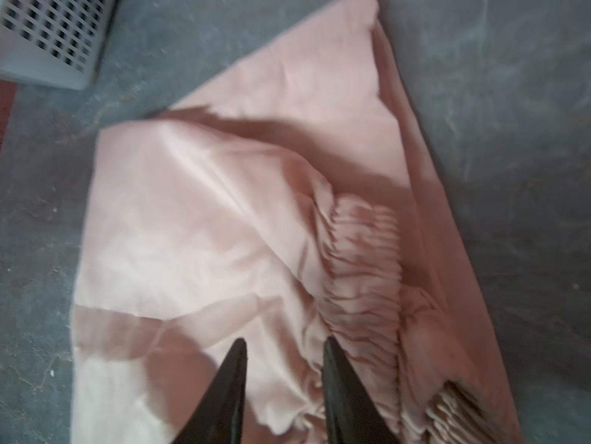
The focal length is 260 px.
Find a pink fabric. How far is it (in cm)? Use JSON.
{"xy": [266, 229], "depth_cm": 12.7}
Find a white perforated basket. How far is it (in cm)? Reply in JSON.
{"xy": [36, 41], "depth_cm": 26.8}
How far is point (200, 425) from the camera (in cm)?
6.0
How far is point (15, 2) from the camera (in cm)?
24.1
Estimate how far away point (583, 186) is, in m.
0.117
